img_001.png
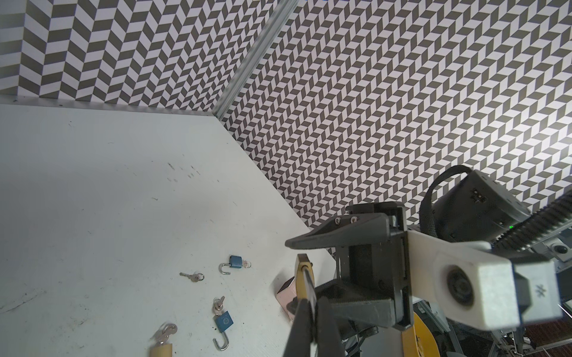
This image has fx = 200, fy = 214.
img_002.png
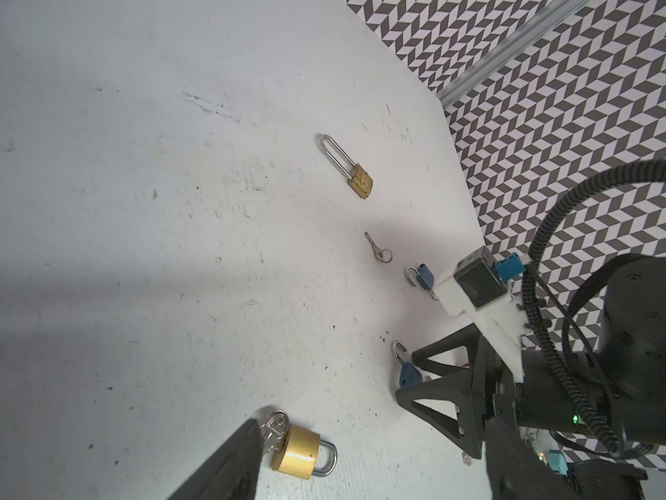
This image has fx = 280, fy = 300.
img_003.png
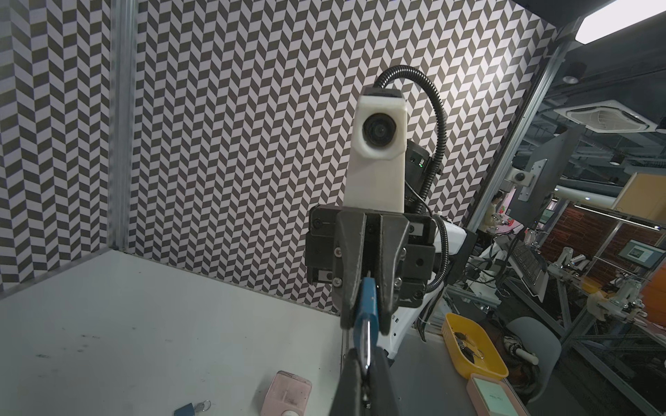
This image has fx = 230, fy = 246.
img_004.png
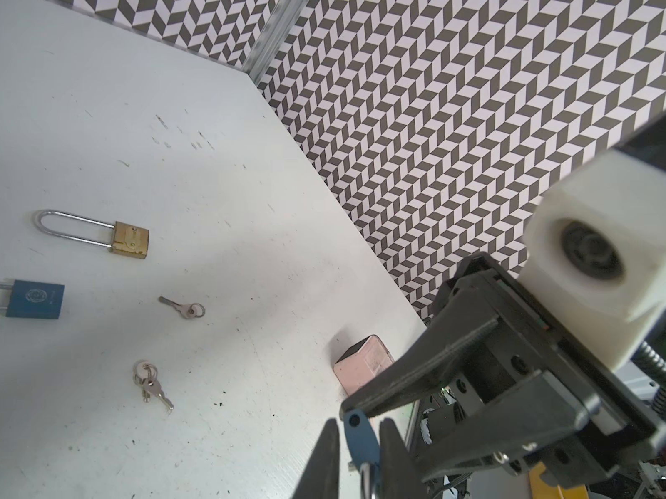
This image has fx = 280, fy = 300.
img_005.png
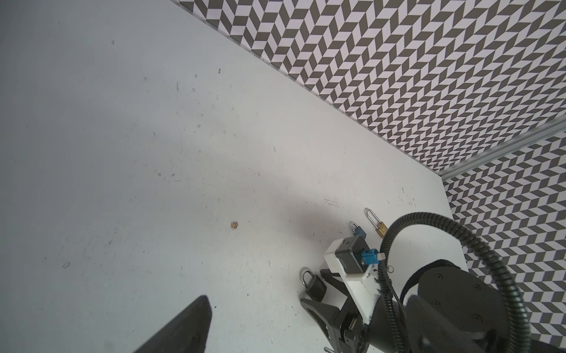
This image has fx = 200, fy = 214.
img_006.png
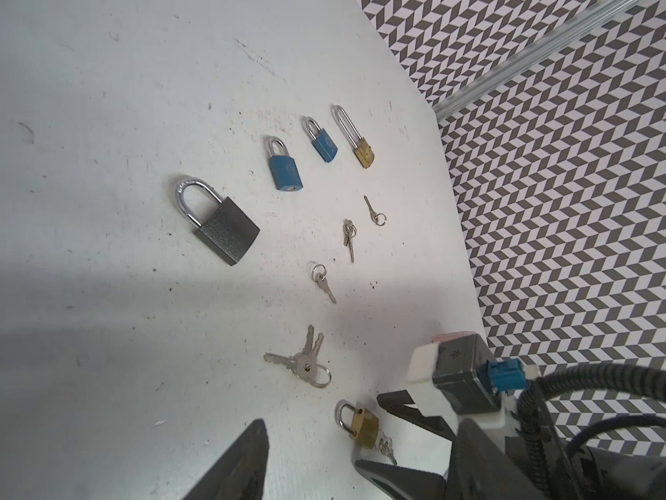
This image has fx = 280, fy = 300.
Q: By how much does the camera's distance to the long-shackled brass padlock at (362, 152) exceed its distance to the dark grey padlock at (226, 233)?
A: Approx. 0.178 meters.
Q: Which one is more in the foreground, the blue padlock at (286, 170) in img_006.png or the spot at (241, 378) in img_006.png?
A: The spot at (241, 378) in img_006.png.
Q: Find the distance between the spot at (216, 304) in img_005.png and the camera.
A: Approx. 0.246 meters.
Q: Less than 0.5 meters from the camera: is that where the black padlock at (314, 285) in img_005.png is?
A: Yes.
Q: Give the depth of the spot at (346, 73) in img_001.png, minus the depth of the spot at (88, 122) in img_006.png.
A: 0.481 meters.
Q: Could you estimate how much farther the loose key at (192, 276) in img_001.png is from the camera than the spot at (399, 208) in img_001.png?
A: Approx. 0.188 meters.
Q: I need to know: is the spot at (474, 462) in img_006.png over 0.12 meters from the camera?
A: No.
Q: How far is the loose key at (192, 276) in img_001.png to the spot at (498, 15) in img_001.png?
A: Approx. 0.915 meters.
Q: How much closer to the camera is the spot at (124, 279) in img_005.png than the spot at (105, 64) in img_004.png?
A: 0.178 meters.
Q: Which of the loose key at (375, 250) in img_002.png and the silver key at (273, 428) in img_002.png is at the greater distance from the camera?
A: The loose key.
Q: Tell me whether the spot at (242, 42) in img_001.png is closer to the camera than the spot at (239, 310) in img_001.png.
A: No.
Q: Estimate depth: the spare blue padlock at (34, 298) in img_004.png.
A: Approx. 0.206 meters.
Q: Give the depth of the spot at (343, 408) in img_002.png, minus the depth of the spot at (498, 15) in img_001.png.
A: -0.306 meters.
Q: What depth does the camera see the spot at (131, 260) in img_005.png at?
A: Approx. 0.218 meters.
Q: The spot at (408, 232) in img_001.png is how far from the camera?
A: Approx. 0.166 meters.
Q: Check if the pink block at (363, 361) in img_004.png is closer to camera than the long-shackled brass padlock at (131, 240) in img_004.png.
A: No.
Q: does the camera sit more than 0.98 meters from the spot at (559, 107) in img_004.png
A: No.
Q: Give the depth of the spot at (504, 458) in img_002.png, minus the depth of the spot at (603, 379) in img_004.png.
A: -0.031 meters.
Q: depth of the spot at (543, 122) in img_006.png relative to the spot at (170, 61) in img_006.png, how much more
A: Approx. 0.450 meters.
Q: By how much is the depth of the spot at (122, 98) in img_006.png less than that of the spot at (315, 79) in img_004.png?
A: 0.491 meters.
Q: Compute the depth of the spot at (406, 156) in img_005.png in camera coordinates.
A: Approx. 0.690 meters.
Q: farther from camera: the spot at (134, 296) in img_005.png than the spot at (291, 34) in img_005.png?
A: No.
